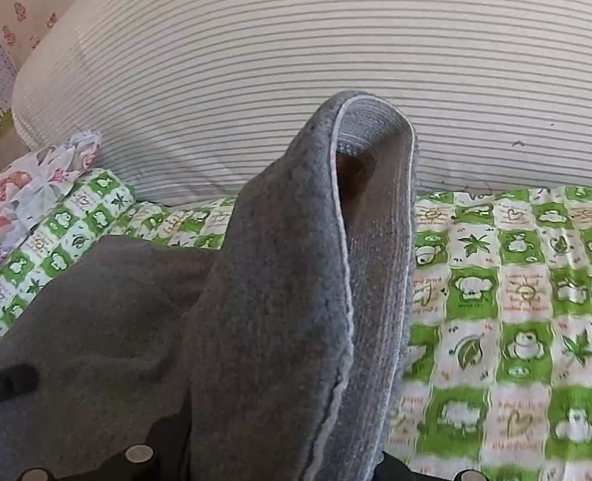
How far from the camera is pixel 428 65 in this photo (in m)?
0.31

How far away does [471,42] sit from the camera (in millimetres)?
281

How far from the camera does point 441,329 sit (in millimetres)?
218

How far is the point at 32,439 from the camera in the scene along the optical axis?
0.13 m

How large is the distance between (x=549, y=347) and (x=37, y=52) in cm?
84.5

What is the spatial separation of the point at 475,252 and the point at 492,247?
0.053ft

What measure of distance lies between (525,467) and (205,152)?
490 millimetres

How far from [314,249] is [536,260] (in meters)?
0.23

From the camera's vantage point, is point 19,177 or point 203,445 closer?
point 203,445

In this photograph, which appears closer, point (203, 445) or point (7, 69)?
point (203, 445)

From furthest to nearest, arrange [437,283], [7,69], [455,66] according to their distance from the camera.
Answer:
[7,69] → [455,66] → [437,283]

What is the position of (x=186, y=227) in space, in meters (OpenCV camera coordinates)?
(-0.128, -0.017, 0.404)

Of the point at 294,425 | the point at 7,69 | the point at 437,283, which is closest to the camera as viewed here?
the point at 294,425

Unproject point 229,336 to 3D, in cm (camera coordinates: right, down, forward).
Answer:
(-1.7, 2.4, 8.7)

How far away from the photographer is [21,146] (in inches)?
40.46

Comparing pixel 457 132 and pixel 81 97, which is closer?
pixel 457 132

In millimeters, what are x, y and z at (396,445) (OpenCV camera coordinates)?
(62, 115, 173)

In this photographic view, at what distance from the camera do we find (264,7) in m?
0.33

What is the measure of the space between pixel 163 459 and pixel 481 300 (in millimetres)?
219

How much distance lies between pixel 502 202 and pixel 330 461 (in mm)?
301

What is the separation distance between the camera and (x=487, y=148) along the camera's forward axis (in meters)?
0.34

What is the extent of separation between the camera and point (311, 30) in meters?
0.33

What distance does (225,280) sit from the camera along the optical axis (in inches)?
3.72
